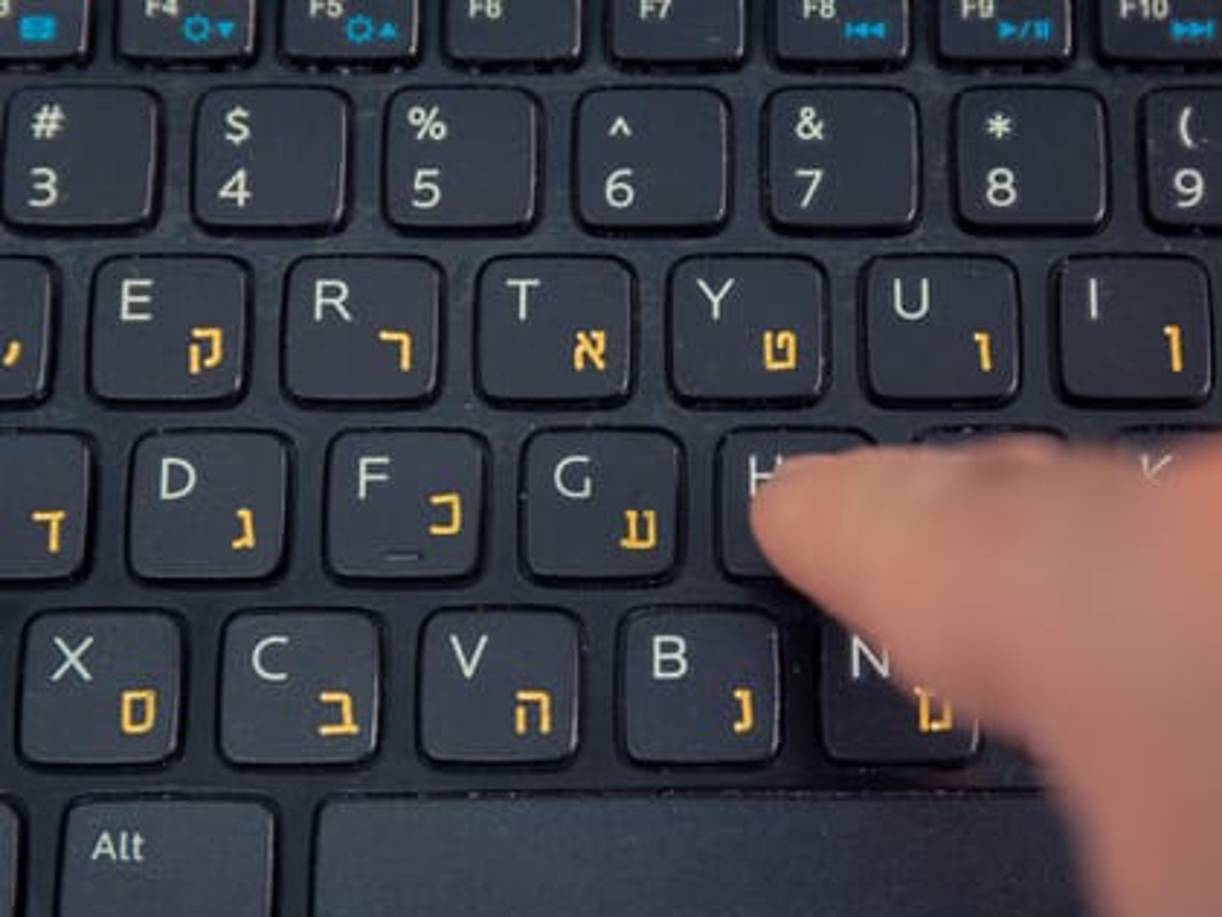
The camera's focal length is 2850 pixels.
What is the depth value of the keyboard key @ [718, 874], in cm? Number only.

27.2

